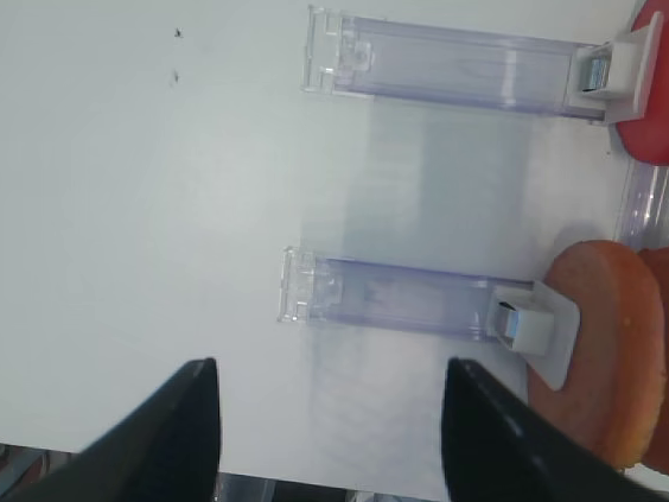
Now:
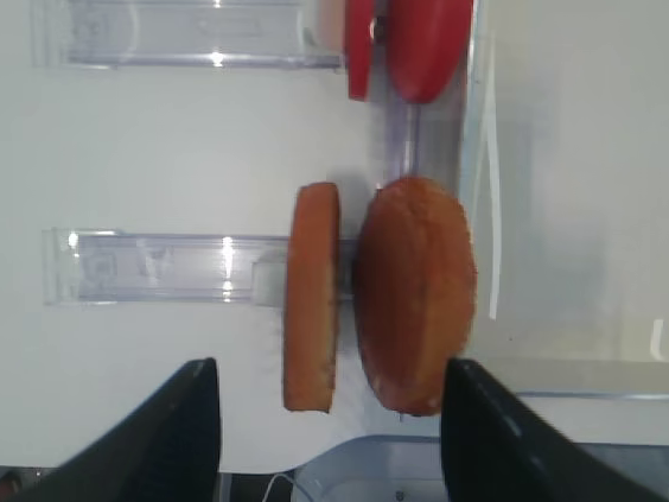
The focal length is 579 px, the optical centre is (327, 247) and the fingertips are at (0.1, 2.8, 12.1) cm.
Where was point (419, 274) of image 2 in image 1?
out of view
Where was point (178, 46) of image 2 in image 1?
[440, 84]
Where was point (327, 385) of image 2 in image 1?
[641, 451]
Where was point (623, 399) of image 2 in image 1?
out of view
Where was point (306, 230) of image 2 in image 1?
[634, 298]
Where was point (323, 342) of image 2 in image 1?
[651, 411]
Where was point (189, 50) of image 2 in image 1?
[452, 88]
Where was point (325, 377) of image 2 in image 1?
[643, 444]
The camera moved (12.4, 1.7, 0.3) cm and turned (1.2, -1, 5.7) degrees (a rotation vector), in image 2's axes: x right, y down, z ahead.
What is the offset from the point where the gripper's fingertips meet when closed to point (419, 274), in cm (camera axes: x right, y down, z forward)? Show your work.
In image 1: out of view, so can't triangulate
Depth ≈ 19.9 cm
Right of the camera = (x − centre x) × depth / focal length = (419 − 327) × 19.9 / 579 = 3.2 cm
Down from the camera = (y − centre y) × depth / focal length = (274 − 247) × 19.9 / 579 = 0.9 cm
From the fingertips = (right, down, depth) − fingertips = (3.2, 0.9, 19.9) − (0.1, 2.8, 12.1) = (3.1, -1.9, 7.8) cm
Would closing now pinch that exact spot? no
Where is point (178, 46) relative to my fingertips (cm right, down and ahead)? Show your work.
In image 1: (440, 84)
Lens distortion: small
With the camera's turn undone = (440, 84) rotated by (-1.2, 1, -5.7) degrees = (434, 86)
Parallax in x = 434 − 178 = 256 px
Pixels from centre = 434 − 327 = 107 px
Depth = (focal length × move right − pixels from centre × move ahead) / parallax = (579 × 12.4 − 107 × 0.3) / 256 = (7179.6 − 32.1) / 256 = 7147.5 / 256 = 27.9 cm
Right of the camera = (x − centre x) × depth / focal length = (178 − 327) × 27.9 / 579 = -7.2 cm
Down from the camera = (y − centre y) × depth / focal length = (46 − 247) × 27.9 / 579 = -9.7 cm
From the fingertips = (right, down, depth) − fingertips = (-7.2, -9.7, 27.9) − (0.1, 2.8, 12.1) = (-7.3, -12.5, 15.8) cm
Would closing now pinch that exact spot? no
